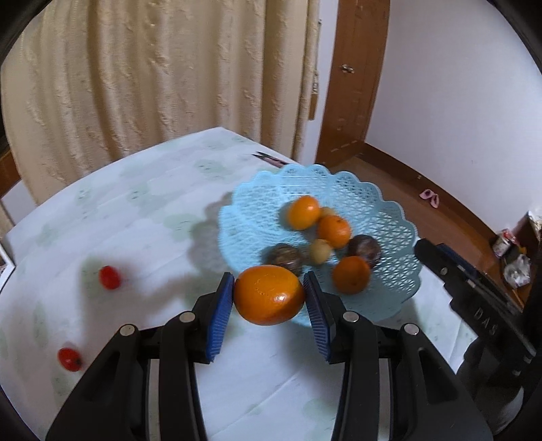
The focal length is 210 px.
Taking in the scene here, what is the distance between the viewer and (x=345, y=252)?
0.233m

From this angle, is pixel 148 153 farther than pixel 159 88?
No

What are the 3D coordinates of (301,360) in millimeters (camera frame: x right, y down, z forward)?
(29, 119, 153)

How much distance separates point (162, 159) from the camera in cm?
37.4

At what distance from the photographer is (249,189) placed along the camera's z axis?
236 mm

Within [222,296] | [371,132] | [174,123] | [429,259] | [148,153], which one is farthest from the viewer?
[371,132]

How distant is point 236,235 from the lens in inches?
8.07

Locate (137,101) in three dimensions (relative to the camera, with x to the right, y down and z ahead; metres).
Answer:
(-0.415, -0.386, 0.476)

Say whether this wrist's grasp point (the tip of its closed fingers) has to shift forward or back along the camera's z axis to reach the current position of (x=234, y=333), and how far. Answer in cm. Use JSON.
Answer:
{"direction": "forward", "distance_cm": 3.7}

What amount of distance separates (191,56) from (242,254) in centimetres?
71.0

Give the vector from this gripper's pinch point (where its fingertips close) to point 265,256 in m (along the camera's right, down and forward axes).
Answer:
(-0.004, 0.000, 0.088)

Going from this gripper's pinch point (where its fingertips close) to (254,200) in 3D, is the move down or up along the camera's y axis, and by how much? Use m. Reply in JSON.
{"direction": "up", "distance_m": 0.062}

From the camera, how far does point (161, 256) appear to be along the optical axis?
0.719 ft

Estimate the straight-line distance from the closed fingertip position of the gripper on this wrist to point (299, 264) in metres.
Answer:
0.077

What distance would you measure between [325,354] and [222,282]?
64mm

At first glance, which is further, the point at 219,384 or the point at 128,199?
the point at 128,199

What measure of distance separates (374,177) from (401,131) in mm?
624

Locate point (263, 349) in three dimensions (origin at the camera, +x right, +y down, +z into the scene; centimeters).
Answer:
(-0.5, 11.0, 16.0)

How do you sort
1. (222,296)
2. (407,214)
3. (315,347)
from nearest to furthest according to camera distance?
(222,296), (315,347), (407,214)

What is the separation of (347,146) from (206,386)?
83.34 inches

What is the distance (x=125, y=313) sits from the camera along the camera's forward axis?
16.4 cm

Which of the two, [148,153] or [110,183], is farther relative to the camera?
[148,153]

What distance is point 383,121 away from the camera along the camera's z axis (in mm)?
1818

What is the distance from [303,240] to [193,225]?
0.459 feet

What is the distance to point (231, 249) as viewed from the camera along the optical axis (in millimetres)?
181

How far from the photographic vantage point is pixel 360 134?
1.934 meters

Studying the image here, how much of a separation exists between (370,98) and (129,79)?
2092 millimetres
